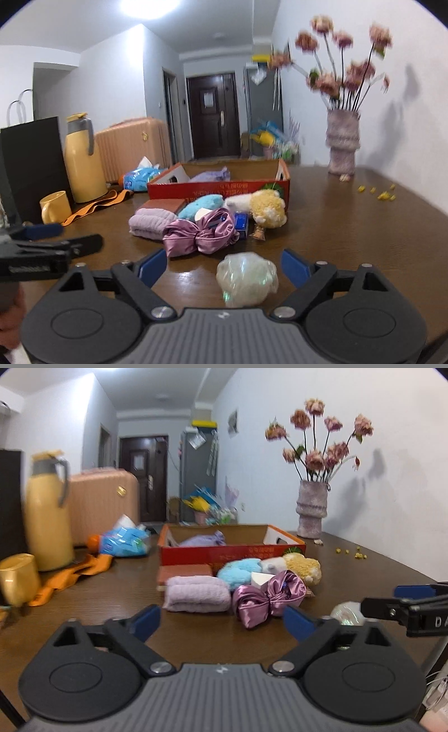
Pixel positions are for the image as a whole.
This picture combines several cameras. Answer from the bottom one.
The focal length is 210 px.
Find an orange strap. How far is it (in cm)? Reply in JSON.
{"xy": [73, 575], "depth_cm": 37.0}
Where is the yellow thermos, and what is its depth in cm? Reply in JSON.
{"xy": [48, 513], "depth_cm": 37.0}
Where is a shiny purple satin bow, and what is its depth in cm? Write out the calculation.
Position in the image: (267, 599)
Endpoints: (234, 612), (304, 583)
Apparent size = sqrt((304 - 234)^2 + (612 - 583)^2) = 76 px
True size: about 11.1 cm
Depth = focal length * true size / apparent size = 210 * 11.1 / 76 = 30.7 cm
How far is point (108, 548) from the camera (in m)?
0.493
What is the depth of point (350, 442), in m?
0.720
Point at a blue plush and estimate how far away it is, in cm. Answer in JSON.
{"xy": [240, 573], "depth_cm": 35.7}
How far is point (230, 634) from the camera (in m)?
0.266
